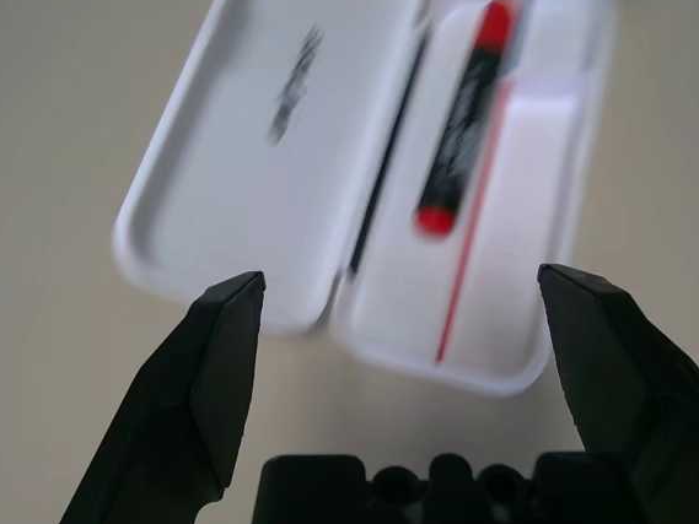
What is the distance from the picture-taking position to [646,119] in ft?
0.647

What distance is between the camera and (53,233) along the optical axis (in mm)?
303

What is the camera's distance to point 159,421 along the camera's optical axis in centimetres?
7.8

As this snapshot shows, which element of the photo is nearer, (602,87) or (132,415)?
(132,415)

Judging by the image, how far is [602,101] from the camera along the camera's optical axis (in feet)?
0.680

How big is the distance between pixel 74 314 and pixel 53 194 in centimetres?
9.3

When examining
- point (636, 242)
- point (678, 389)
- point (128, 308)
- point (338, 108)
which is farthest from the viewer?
point (128, 308)

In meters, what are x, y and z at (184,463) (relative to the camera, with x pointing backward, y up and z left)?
(-0.086, -0.036, 0.029)

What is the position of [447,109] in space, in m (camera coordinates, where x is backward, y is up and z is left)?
(-0.226, 0.071, -0.046)

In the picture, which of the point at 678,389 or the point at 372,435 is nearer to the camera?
the point at 678,389

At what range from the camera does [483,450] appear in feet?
0.564

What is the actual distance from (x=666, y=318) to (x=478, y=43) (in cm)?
14.6

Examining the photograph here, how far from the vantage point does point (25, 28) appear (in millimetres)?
406

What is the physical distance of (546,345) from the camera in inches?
6.89

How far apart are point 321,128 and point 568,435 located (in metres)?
0.154

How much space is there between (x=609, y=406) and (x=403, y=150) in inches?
6.47

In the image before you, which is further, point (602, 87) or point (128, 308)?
point (128, 308)

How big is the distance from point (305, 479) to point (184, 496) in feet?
0.114

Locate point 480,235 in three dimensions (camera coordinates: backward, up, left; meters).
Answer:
(-0.200, 0.011, -0.055)

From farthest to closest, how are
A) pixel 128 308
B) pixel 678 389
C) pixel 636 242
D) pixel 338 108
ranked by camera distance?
1. pixel 128 308
2. pixel 338 108
3. pixel 636 242
4. pixel 678 389

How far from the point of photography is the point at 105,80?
1.121 feet

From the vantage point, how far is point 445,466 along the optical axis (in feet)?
0.206

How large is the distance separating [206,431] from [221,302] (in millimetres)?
27
